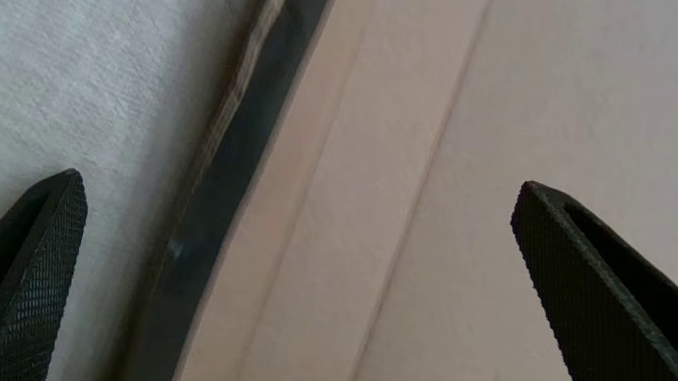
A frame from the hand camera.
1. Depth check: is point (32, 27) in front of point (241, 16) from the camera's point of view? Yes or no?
Yes.
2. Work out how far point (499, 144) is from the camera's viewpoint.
Estimated at 17.6 cm.
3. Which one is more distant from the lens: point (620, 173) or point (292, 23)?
Farther: point (620, 173)
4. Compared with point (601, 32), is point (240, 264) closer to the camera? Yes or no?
Yes.
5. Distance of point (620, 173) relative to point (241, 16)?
The distance is about 11.9 cm.
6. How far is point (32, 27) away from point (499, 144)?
12.1 cm or so.
